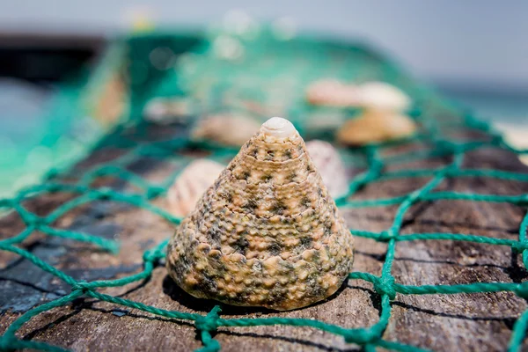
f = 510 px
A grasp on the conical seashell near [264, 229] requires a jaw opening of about 4.2 cm.
